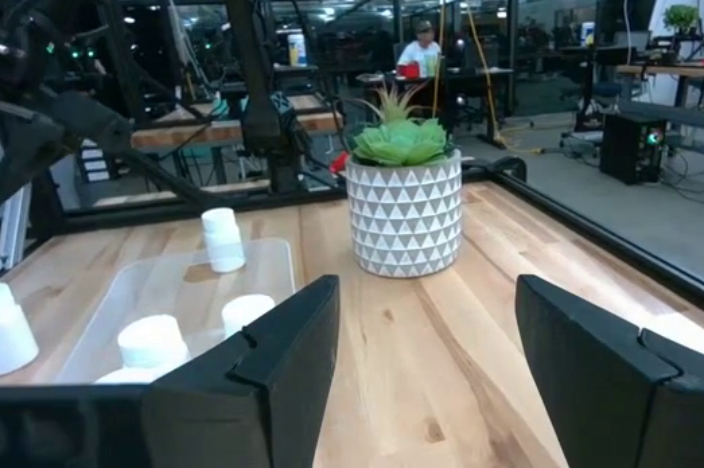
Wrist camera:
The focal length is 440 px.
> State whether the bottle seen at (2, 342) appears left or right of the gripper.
left
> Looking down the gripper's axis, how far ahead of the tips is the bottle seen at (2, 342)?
0.21 metres
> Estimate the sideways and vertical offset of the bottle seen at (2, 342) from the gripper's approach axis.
left by 0.34 metres, then down by 0.16 metres
